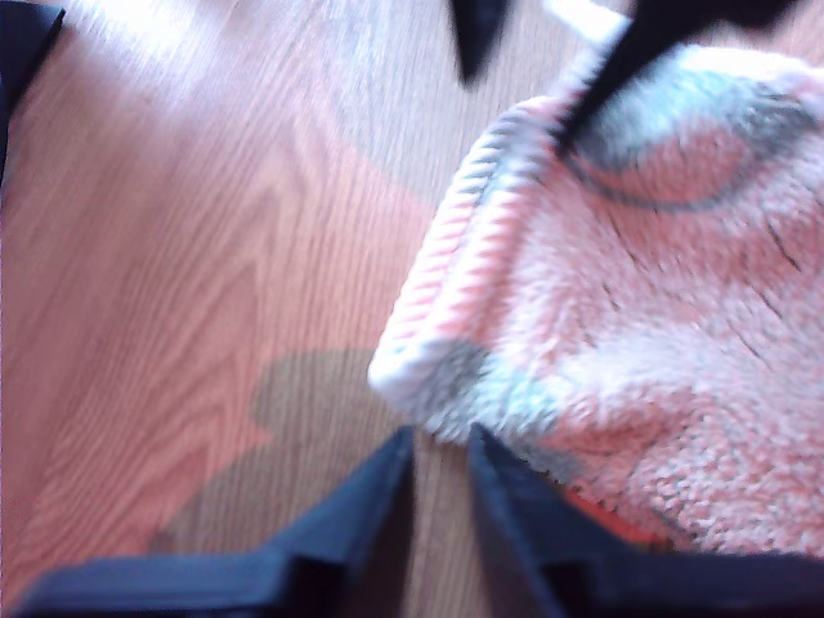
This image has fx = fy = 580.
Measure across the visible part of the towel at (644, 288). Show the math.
Physical size ≈ 15.2 cm
Opposite edges: (586, 497), (711, 47)
Apparent size = √((711 - 586)² + (497 - 47)²) = 467 px
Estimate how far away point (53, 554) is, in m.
0.208
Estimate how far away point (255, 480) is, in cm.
20.3
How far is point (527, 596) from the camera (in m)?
0.081
